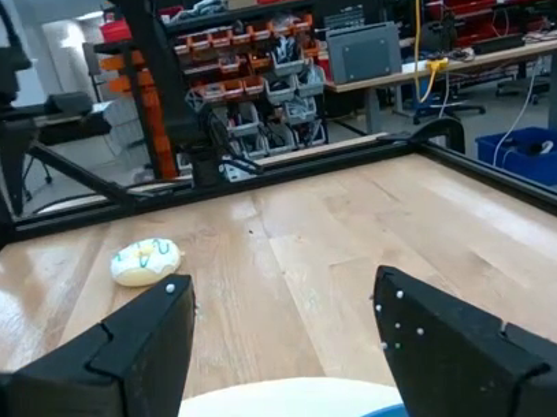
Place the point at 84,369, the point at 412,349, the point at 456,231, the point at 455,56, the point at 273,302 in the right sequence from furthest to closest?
1. the point at 455,56
2. the point at 456,231
3. the point at 273,302
4. the point at 412,349
5. the point at 84,369

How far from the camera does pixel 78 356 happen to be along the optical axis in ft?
0.20

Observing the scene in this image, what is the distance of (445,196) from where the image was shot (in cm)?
58.3

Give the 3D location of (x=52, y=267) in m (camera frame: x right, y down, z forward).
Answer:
(-0.304, 0.079, 0.570)

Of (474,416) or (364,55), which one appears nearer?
(474,416)

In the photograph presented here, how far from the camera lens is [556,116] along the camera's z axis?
2894 mm

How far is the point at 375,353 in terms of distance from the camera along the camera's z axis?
1.094 ft

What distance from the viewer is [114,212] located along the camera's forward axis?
2.318 feet

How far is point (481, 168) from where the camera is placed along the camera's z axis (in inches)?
24.19

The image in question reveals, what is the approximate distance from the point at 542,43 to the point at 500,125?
75.4 centimetres

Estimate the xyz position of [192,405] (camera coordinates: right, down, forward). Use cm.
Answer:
(-6.2, 14.0, 30.9)

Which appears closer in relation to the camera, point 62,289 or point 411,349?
point 411,349

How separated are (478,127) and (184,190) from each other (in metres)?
2.94

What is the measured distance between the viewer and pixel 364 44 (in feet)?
7.16

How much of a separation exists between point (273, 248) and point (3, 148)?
298mm

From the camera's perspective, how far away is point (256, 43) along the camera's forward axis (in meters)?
2.16

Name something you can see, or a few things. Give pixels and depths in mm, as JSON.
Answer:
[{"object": "white donut", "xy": [144, 260], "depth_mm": 488}]

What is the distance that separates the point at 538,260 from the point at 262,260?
0.875ft
